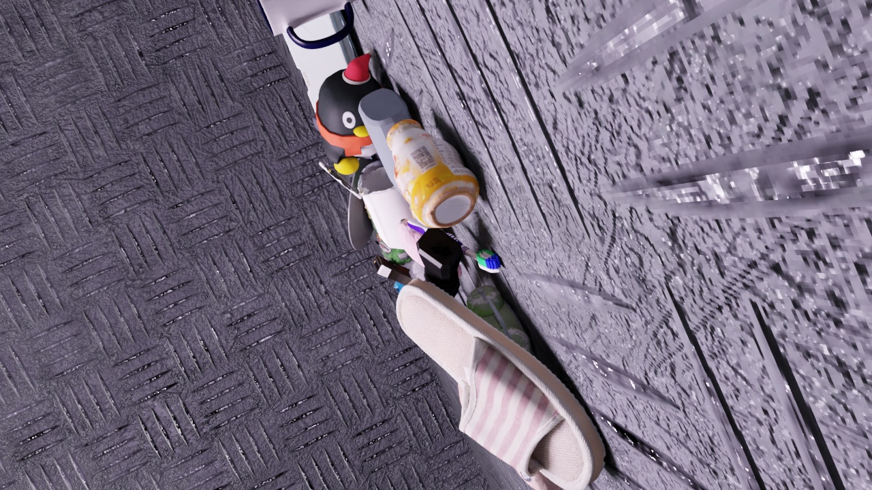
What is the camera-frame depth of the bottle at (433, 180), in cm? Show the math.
Edges: (393, 125), (463, 220)
Real size across the view: about 10.5 cm
Size in pixels = sqrt((463 - 393)^2 + (220 - 125)^2) = 118 px
Focal length: about 630 px
Depth = focal length * real size / size in pixels = 630 * 10.5 / 118 = 56.1 cm
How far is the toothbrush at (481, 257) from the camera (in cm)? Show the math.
Edges: (405, 224), (502, 267)
Real size across the view: about 11.3 cm
Size in pixels = sqrt((502 - 405)^2 + (267 - 224)^2) = 106 px
Depth = focal length * real size / size in pixels = 630 * 11.3 / 106 = 67.2 cm
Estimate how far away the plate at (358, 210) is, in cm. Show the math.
Edges: (363, 158), (359, 250)
Real size across the view: about 15.0 cm
Size in pixels = sqrt((363 - 359)^2 + (250 - 158)^2) = 92 px
Depth = focal length * real size / size in pixels = 630 * 15.0 / 92 = 102.7 cm
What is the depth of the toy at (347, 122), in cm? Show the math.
Edges: (356, 57), (347, 175)
Real size across the view: about 13.9 cm
Size in pixels = sqrt((356 - 347)^2 + (175 - 57)^2) = 118 px
Depth = focal length * real size / size in pixels = 630 * 13.9 / 118 = 74.2 cm
